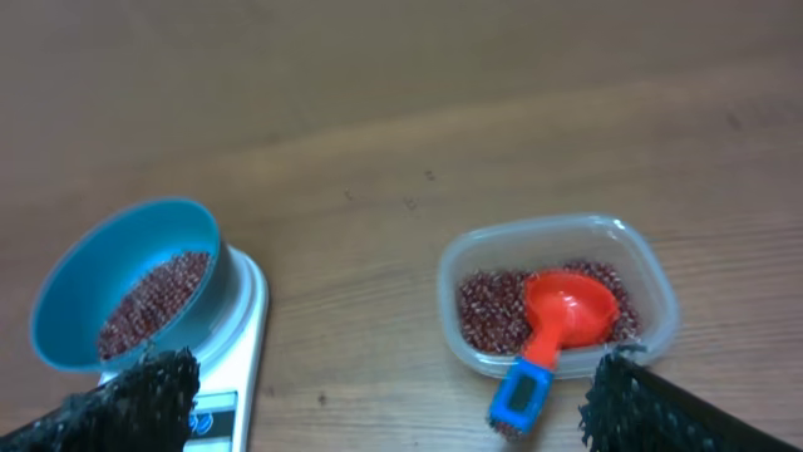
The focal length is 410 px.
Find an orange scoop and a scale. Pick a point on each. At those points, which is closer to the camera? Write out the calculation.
Orange scoop: at (572, 309), depth: about 32.6 cm
Scale: at (227, 353), depth: about 37.4 cm
Comparison: 32.6 < 37.4
Closer: orange scoop
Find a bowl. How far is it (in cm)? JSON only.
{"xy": [533, 244], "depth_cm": 34.2}
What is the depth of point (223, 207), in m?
0.537
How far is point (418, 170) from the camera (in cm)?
50.6
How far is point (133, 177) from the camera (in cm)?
62.4
